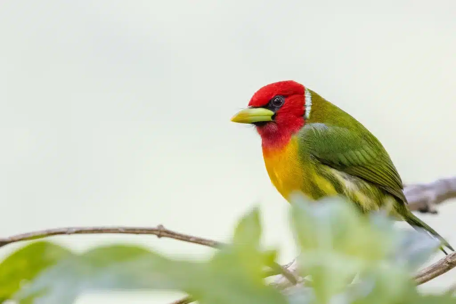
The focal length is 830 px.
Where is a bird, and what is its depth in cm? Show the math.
Position in the image: (324, 153)
Edges: (251, 100), (453, 249)
Size in the image = √((453 - 251)² + (249 - 100)²) = 251 px
True size ≈ 13.8 cm
Distance = focal length · true size / size in the image = 830 · 13.8 / 251 = 45.6 cm
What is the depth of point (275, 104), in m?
0.464
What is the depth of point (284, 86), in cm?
46.9
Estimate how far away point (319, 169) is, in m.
0.437
